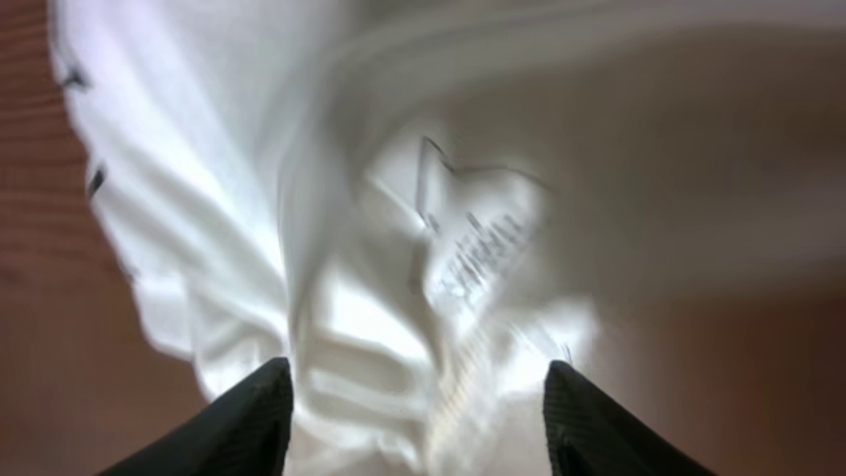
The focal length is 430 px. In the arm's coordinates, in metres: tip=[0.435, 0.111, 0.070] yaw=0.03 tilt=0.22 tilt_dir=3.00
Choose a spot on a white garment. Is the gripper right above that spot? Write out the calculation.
White garment: pixel (274, 114)
Spot straight below the gripper: (464, 252)
Offset right in the image: about -0.075 m
Offset up in the image: about 0.049 m
Image right, in the arm's axes = (cos(yaw), sin(yaw)) = (cos(0.03), sin(0.03)) = (1.000, 0.030)
Image up, in the arm's axes = (-sin(yaw), cos(yaw)) = (-0.030, 1.000)
Move = offset right * image right + offset up * image up = -0.075 * (1.000, 0.030) + 0.049 * (-0.030, 1.000) = (-0.076, 0.047) m
Goal = tip + move = (0.435, 0.111) + (-0.076, 0.047) = (0.359, 0.158) m
Distance to move = sqrt((-0.076)^2 + 0.047^2) = 0.089 m
Lined up (within 0.02 m)? 0.089 >= 0.02, so no
